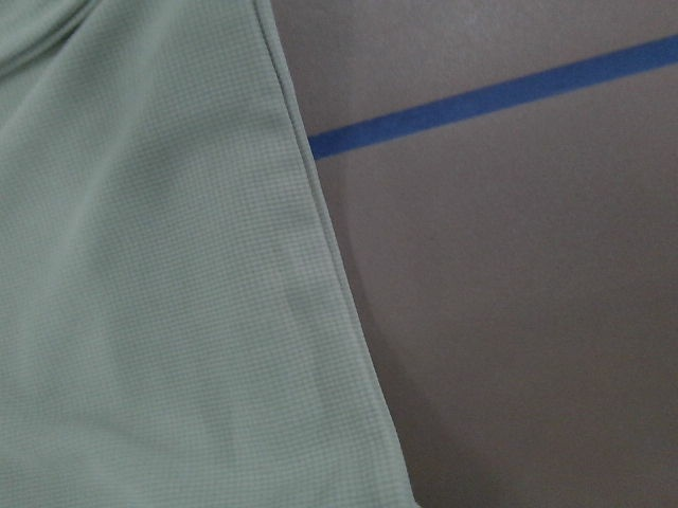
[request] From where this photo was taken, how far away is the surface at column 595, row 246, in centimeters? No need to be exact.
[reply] 17 centimeters
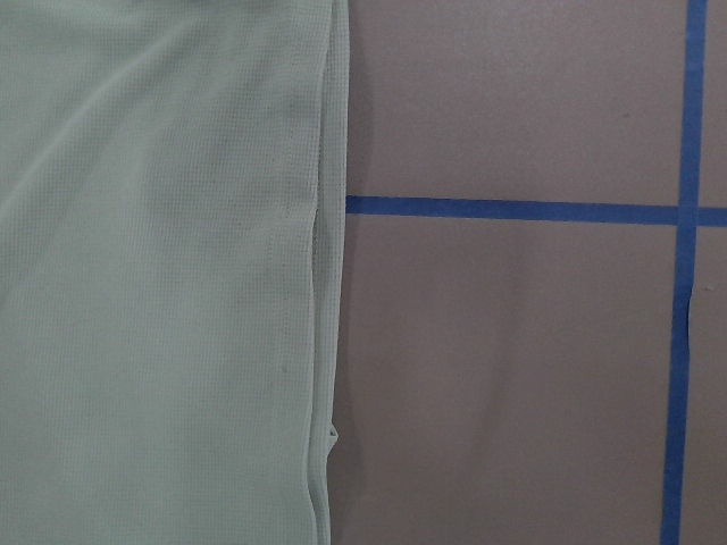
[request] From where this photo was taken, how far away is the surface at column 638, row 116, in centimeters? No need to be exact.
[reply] 28 centimeters
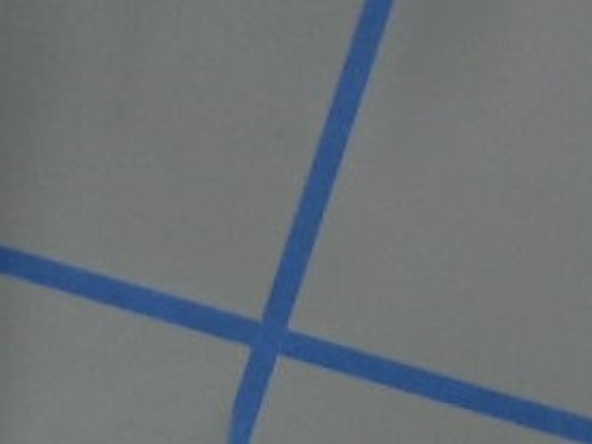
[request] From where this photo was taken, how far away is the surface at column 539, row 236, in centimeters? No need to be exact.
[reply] 38 centimeters
